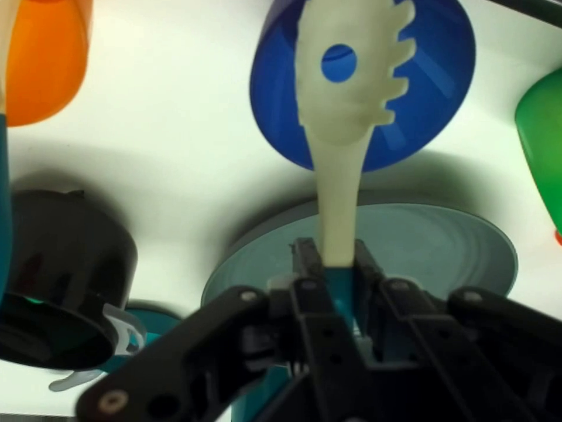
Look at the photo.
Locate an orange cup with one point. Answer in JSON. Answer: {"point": [47, 75]}
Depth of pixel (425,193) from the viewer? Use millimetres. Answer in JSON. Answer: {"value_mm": 319}
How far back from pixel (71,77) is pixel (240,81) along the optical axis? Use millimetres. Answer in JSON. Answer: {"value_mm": 90}
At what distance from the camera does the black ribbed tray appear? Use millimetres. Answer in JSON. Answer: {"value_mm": null}
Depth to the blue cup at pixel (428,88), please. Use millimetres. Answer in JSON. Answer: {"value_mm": 167}
